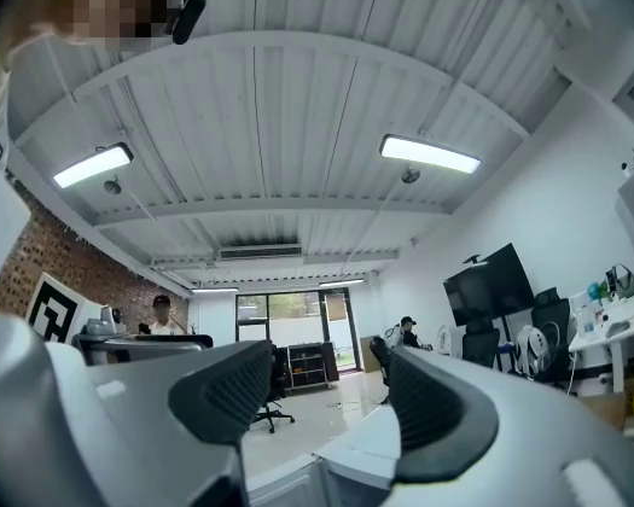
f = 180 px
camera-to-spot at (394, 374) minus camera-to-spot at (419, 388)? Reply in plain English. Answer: Around 20 millimeters deeper.
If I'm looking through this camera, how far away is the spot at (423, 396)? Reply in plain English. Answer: It's roughly 54 millimeters from the lens.
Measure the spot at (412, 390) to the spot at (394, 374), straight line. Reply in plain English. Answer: That's roughly 16 millimeters.
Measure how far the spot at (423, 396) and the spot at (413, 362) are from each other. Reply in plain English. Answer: 14 millimeters
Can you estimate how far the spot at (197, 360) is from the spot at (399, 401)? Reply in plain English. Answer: About 89 millimeters apart.
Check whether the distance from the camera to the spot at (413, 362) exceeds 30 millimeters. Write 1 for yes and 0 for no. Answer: 1
